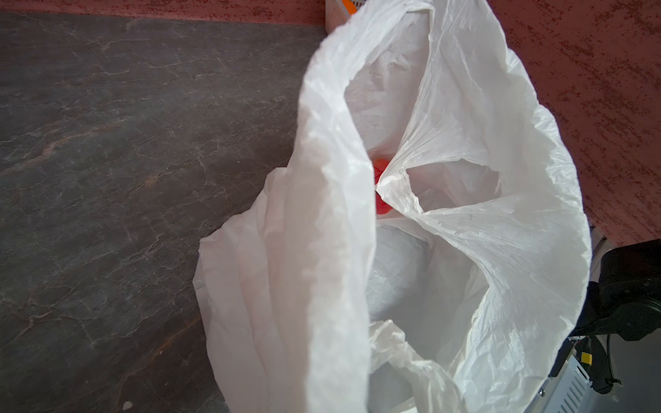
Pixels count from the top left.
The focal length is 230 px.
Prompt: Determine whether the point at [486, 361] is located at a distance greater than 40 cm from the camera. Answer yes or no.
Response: no

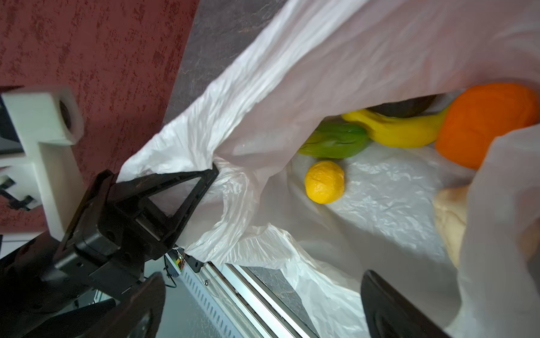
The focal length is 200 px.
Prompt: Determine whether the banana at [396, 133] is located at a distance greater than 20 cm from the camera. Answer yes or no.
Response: yes

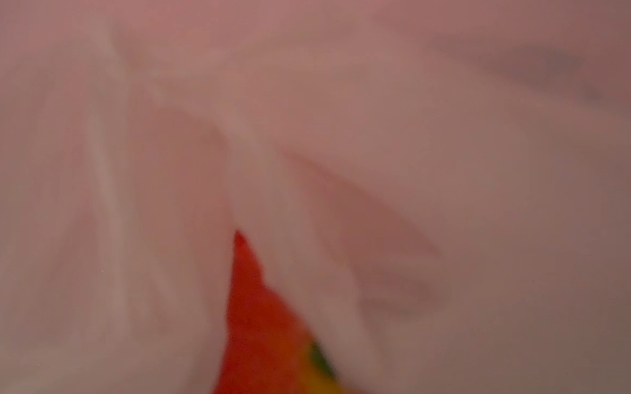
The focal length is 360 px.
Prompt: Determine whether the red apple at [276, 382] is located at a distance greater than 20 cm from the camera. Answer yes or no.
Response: no

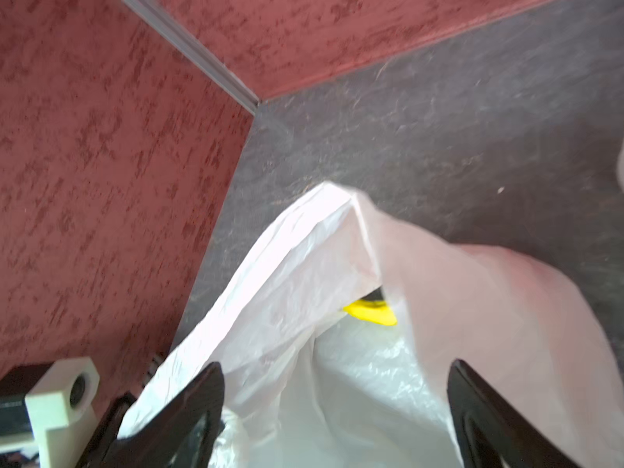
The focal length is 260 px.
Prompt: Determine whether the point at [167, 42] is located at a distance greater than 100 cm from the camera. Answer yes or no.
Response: no

